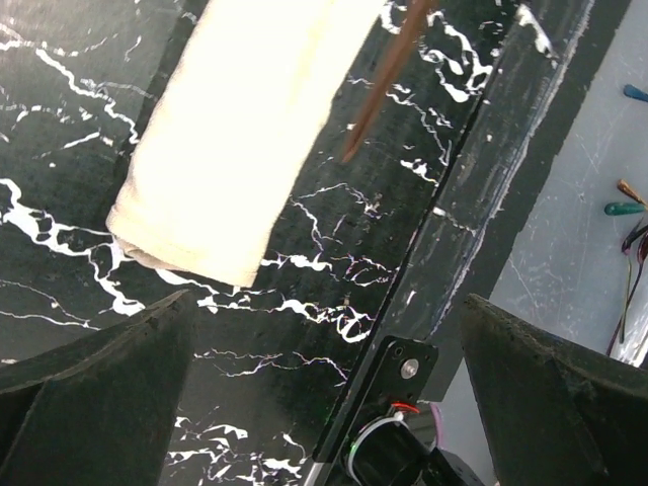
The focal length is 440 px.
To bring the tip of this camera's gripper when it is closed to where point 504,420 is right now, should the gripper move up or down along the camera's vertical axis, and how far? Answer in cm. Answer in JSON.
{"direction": "down", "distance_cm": 2.5}

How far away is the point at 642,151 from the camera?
0.495m

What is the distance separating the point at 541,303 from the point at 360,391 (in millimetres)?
244

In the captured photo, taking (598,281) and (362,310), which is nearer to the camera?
(362,310)

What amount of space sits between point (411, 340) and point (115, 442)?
32.8 cm

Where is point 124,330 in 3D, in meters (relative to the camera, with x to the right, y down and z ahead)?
(-0.047, 0.021, 0.104)

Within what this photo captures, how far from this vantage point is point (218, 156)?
229mm

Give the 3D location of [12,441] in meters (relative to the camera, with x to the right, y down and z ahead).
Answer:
(-0.044, 0.028, 0.062)

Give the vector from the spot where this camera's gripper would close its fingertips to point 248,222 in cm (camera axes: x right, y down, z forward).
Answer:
(-4.4, -3.1, 9.9)

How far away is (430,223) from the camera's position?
0.359 meters

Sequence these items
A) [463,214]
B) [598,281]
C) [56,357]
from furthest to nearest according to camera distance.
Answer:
[598,281]
[463,214]
[56,357]

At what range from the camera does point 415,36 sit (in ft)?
0.977

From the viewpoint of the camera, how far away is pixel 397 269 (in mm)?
355

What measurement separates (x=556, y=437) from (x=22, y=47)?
24.8cm

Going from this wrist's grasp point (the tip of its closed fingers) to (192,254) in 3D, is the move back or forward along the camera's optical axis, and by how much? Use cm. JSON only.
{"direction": "forward", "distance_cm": 8.7}

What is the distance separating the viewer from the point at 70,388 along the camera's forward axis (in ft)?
0.249

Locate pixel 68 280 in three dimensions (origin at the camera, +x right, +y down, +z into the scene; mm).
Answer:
(-137, 20, 236)

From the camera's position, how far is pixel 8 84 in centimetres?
20.0

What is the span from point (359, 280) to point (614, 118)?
13.22 inches

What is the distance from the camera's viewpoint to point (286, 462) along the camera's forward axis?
35.8 centimetres

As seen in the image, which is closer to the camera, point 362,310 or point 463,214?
point 362,310

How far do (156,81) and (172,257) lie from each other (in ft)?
0.301

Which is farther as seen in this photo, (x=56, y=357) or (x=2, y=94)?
(x=2, y=94)

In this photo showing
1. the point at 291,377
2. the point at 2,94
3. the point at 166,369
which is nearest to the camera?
the point at 166,369

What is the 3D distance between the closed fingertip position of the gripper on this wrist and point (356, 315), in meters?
0.204

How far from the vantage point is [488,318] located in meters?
0.119

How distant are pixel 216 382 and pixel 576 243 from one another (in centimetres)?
41.2
